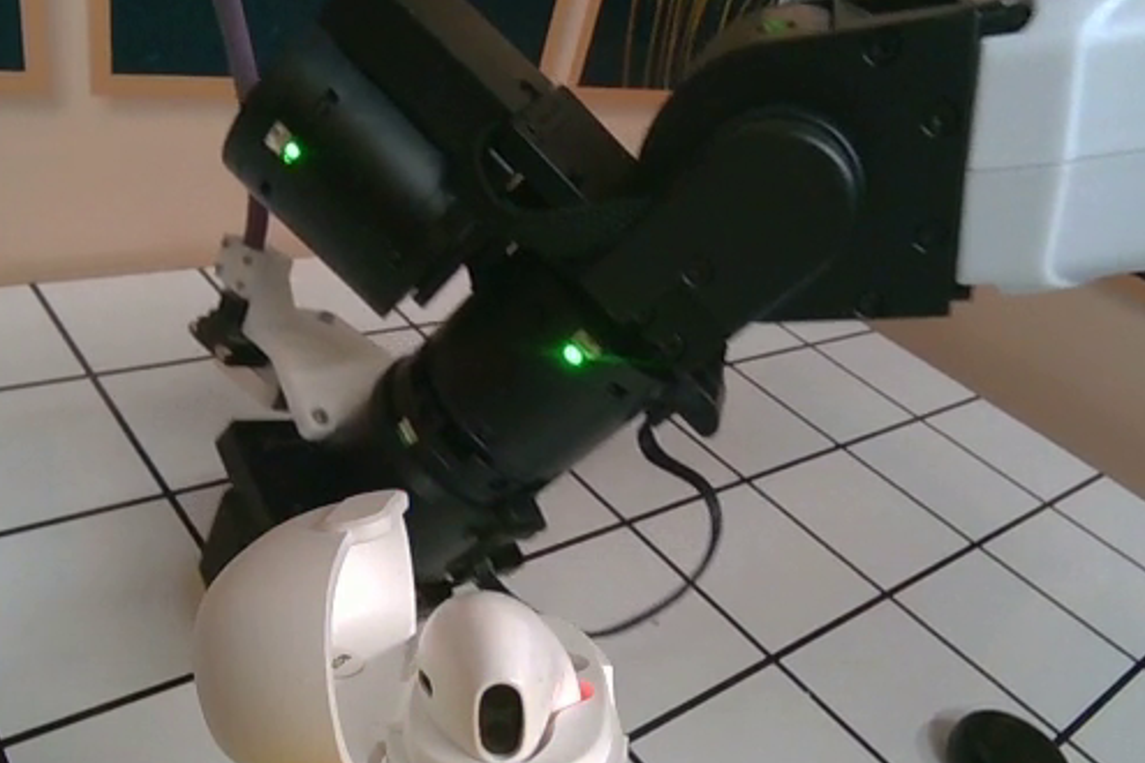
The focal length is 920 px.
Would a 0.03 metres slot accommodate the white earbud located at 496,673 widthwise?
Yes.
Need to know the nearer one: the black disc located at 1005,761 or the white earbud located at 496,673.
The white earbud.
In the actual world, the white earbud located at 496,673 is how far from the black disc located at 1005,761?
0.381 metres.
